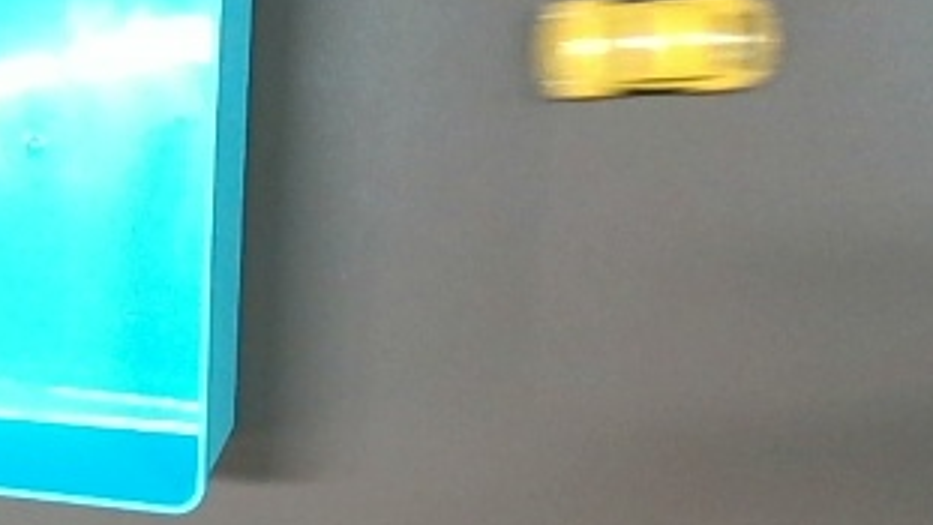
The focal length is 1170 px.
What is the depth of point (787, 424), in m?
0.630
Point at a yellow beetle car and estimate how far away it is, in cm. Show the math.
Position in the image: (697, 40)
Edge pixels: (535, 50), (784, 40)
Apparent span = √((784 − 535)² + (50 − 40)²) = 249 px
True span ≈ 12.5 cm
Distance from the camera = focal length × true span / apparent span = 1170 × 12.5 / 249 = 58.7 cm
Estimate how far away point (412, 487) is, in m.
0.646
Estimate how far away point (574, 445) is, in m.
0.637
